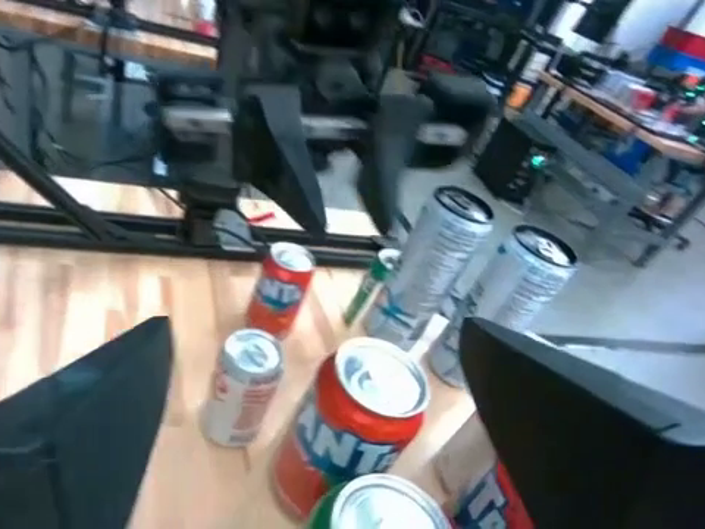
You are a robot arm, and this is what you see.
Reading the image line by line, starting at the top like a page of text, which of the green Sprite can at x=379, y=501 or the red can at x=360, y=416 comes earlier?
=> The red can.
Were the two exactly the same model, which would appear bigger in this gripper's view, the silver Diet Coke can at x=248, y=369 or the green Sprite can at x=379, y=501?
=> The green Sprite can.
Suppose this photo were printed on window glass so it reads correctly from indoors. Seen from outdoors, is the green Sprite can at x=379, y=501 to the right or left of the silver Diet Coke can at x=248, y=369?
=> Left.
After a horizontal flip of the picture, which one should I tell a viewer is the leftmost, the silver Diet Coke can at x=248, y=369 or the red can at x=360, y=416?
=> The red can.
